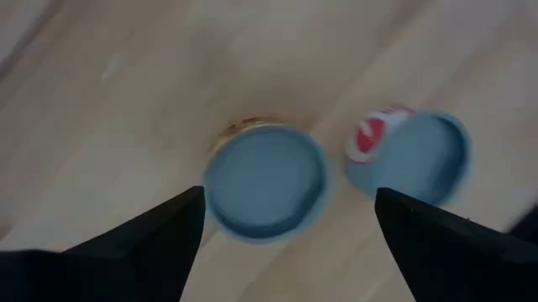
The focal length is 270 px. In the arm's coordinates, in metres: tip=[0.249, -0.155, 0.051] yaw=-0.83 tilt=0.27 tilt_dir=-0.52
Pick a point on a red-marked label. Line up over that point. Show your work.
Red-marked label: at (370, 135)
Where the gripper would land: (270, 169)
Offset right in the picture ≈ 0.060 m
Offset up in the picture ≈ 0.015 m
Picture right, in the arm's axes = (cos(yaw), sin(yaw)) = (cos(-0.83), sin(-0.83)) = (0.675, -0.738)
Picture up, in the arm's axes = (-sin(yaw), cos(yaw)) = (0.738, 0.675)
Move = offset right * picture right + offset up * picture up = 0.060 * (0.675, -0.738) + 0.015 * (0.738, 0.675) = (0.052, -0.034) m
New position = tip + move = (0.249, -0.155) + (0.052, -0.034) = (0.301, -0.189) m
Length of the move = sqrt(0.052^2 + (-0.034)^2) = 0.062 m
Lined up to begin with (within 0.02 m)? 0.062 >= 0.02, so no
